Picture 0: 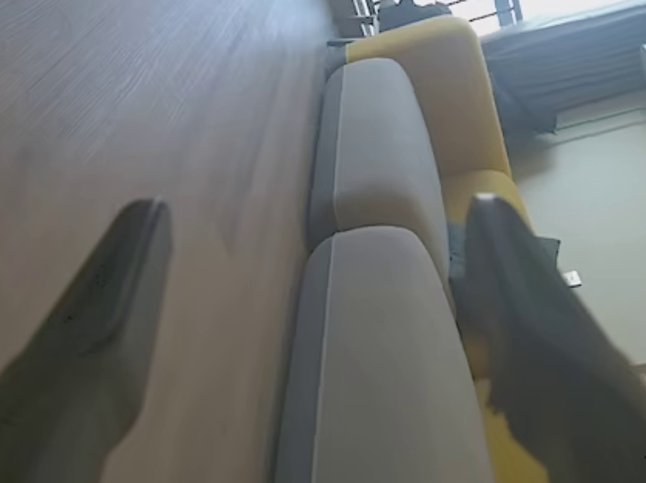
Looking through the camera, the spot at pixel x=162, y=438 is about 1.12m away.
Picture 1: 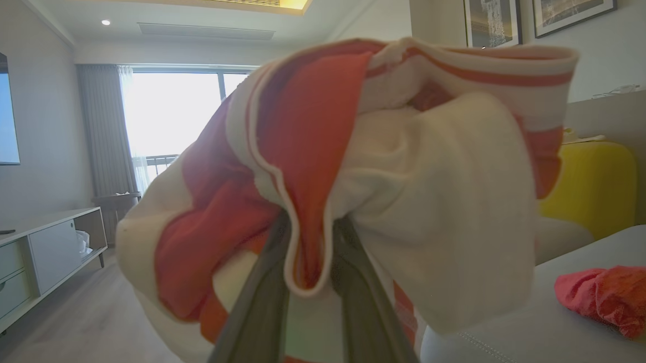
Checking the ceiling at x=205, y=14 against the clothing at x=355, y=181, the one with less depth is the clothing.
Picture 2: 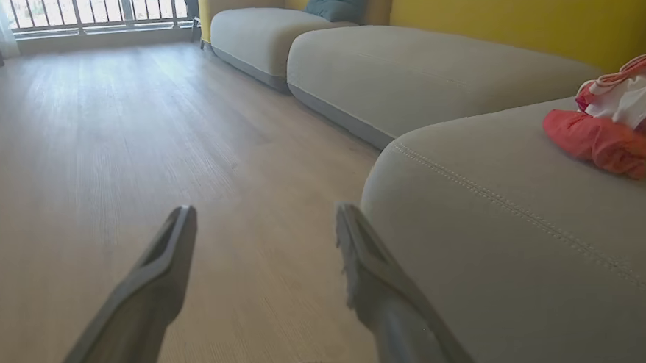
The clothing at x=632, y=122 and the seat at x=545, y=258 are 0.20m apart.
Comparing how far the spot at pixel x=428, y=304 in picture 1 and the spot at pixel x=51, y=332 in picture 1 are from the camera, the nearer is the spot at pixel x=428, y=304 in picture 1.
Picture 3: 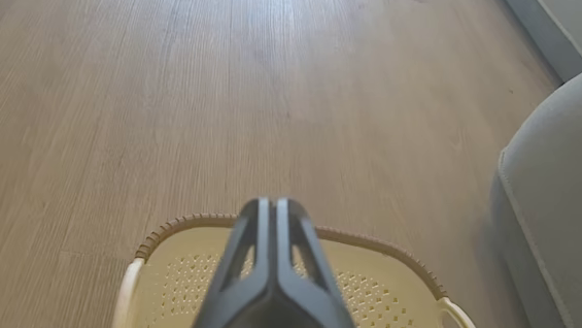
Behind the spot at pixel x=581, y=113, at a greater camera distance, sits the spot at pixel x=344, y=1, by 0.59m.
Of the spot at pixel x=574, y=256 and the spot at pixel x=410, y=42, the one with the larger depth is the spot at pixel x=410, y=42.
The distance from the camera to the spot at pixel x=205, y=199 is 0.67m.
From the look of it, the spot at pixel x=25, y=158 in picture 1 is 1.67m from the camera.
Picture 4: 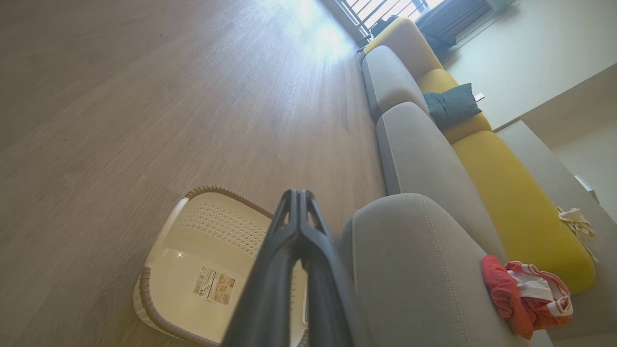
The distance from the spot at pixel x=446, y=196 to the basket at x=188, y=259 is 1.02m.
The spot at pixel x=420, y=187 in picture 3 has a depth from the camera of 0.83m.
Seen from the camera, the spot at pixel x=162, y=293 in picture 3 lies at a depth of 0.47m.
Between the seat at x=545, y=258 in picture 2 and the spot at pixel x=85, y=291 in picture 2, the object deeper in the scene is the spot at pixel x=85, y=291 in picture 2.
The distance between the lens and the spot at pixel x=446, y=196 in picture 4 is 1.06m.
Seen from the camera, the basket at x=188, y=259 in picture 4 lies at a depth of 0.47m.
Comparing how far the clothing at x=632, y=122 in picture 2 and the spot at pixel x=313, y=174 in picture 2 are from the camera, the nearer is the clothing at x=632, y=122 in picture 2.
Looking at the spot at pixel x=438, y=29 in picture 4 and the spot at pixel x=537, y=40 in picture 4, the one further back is the spot at pixel x=438, y=29 in picture 4.
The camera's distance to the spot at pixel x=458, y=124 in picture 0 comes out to 2.92m.
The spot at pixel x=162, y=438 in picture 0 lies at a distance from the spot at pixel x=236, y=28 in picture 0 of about 1.14m.
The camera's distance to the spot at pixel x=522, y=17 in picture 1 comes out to 1.68m.
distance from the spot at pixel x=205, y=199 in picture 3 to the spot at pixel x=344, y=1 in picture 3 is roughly 0.72m
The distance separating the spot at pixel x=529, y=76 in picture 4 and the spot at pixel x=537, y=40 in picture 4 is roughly 0.47m.
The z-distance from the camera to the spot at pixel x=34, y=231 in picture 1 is 1.21m.
